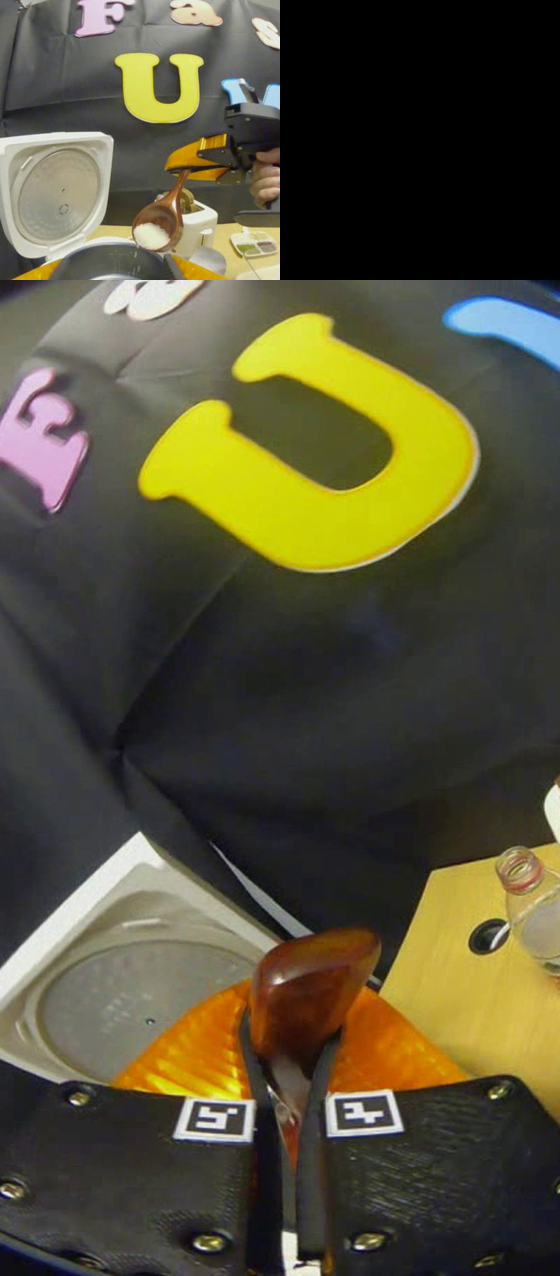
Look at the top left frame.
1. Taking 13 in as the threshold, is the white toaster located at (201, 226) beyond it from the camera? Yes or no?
yes
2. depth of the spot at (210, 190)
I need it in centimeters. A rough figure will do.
The depth is 81 cm.
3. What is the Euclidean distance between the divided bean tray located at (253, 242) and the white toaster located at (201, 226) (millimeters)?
Around 288 mm, point to point.
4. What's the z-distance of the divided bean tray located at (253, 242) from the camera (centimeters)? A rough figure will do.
Roughly 60 cm from the viewpoint.
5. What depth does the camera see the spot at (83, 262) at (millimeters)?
380 mm.
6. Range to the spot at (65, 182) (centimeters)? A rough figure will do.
Roughly 37 cm.
